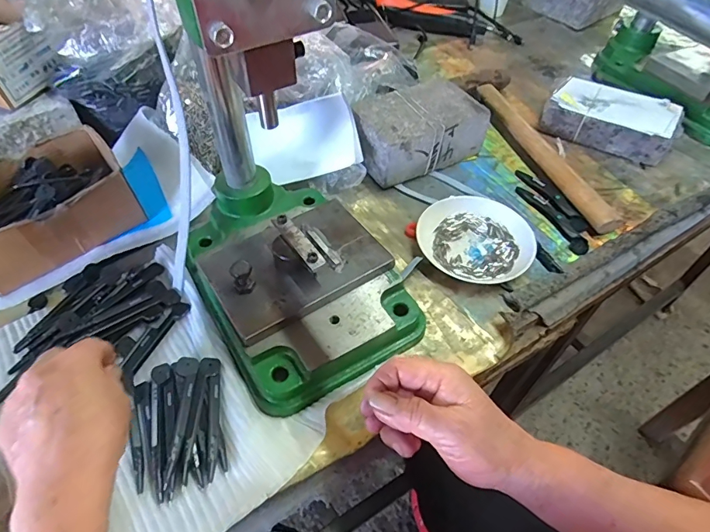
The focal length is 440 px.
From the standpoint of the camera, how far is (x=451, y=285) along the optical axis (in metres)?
0.438

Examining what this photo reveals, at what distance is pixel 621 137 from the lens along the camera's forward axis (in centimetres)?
55.4

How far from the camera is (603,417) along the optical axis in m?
0.892

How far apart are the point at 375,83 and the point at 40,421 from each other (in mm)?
498

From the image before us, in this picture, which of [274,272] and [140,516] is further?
[274,272]

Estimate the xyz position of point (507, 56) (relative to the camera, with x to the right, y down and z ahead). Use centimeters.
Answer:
(25.0, -34.5, 74.0)

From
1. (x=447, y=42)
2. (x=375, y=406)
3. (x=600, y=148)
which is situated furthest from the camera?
(x=447, y=42)

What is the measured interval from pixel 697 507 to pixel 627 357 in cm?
77.1

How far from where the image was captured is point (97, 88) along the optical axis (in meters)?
0.496

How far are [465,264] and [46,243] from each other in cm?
40.7

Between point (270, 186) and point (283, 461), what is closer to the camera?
point (283, 461)

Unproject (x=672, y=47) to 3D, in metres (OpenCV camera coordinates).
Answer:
(0.463, -0.319, 0.665)

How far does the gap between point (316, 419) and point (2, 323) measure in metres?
0.311

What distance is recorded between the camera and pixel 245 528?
31.3cm

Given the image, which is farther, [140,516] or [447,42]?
[447,42]

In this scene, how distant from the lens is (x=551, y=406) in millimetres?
915

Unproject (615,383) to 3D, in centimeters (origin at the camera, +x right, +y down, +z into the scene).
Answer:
(53.8, 24.3, 93.6)

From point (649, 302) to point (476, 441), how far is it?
0.942 metres

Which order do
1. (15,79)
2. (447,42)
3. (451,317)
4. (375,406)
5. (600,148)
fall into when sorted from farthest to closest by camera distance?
(447,42), (600,148), (15,79), (451,317), (375,406)

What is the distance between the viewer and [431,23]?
77.8 cm

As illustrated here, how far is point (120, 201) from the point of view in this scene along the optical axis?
17.28 inches

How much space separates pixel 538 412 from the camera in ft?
2.978

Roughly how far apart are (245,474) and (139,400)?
11.1 centimetres
